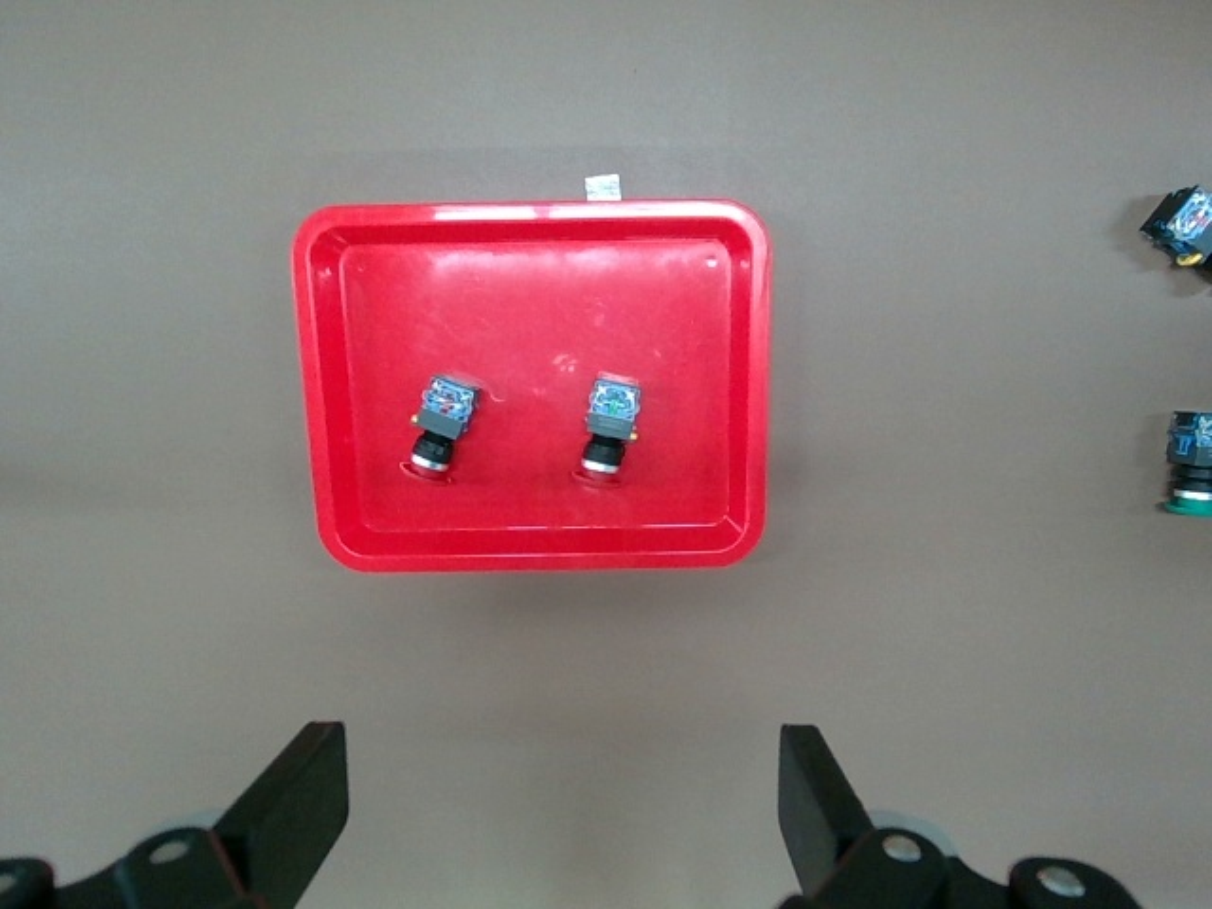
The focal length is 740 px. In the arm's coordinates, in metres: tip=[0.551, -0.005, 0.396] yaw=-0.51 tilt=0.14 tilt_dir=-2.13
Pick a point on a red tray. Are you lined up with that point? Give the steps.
Red tray: at (527, 302)
Where the gripper would land: (600, 433)
Gap right in the picture: about -0.053 m
Gap up in the picture: about 0.092 m
Picture right, in the arm's axes = (cos(yaw), sin(yaw)) = (cos(-0.51), sin(-0.51)) = (0.873, -0.488)
Picture up, in the arm's axes = (-sin(yaw), cos(yaw)) = (0.488, 0.873)
Move = gap right * picture right + gap up * picture up = -0.053 * (0.873, -0.488) + 0.092 * (0.488, 0.873) = (-0.001, 0.106) m
Target = tip + move = (0.551, -0.005) + (-0.001, 0.106) = (0.550, 0.101) m
Length of the move = sqrt((-0.001)^2 + 0.106^2) = 0.106 m
Lined up (within 0.02 m)? 0.106 >= 0.02, so no
